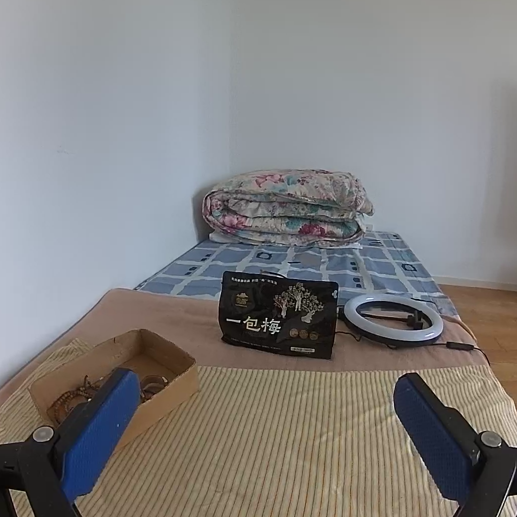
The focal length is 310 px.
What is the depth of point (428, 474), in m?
0.317
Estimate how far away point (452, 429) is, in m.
0.070
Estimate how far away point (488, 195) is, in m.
1.474
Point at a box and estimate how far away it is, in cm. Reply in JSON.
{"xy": [140, 349], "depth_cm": 57.0}
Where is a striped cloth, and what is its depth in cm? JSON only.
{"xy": [276, 476], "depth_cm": 34.4}
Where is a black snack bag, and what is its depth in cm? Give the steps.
Location: (271, 313)
Endpoints: (219, 308), (336, 321)
Apparent size = sqrt((336 - 219)**2 + (321 - 308)**2) = 118 px
Real size ~ 23.6 cm
Distance from the camera = focal length * real size / apparent size = 310 * 23.6 / 118 = 62.0 cm
